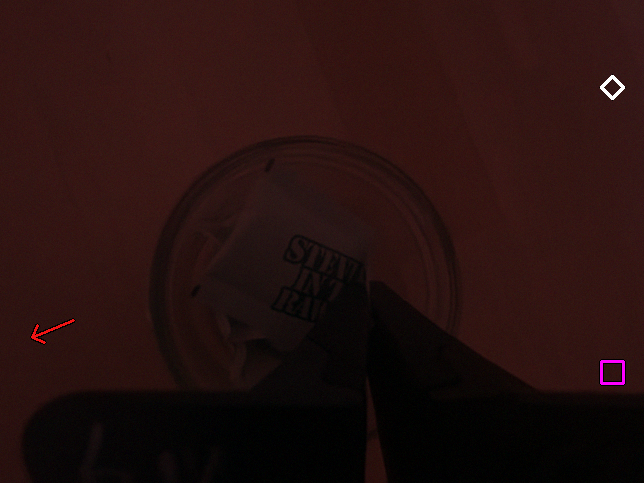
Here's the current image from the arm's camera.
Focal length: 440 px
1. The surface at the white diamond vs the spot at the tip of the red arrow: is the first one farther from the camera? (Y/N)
Y
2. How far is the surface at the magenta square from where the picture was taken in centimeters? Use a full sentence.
The surface at the magenta square lies at roughly 17.0 centimetres from the camera.
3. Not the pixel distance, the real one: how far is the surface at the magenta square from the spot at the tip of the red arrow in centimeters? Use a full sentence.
In the real scene, the surface at the magenta square and the spot at the tip of the red arrow are separated by 20.5 centimetres, point to point.
